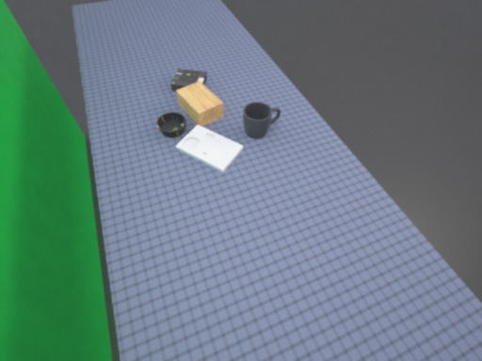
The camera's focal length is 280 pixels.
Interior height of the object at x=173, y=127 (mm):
23
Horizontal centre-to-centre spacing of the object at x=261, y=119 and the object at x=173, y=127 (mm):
225
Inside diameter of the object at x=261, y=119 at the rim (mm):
66
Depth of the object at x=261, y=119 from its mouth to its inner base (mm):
66
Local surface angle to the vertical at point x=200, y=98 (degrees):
90
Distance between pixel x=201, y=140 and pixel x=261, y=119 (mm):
161
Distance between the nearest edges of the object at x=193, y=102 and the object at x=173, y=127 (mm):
25
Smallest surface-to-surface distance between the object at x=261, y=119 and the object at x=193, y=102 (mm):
69
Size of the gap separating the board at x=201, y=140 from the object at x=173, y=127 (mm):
16
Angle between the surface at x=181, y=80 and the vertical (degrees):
89
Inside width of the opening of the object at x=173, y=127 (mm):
72
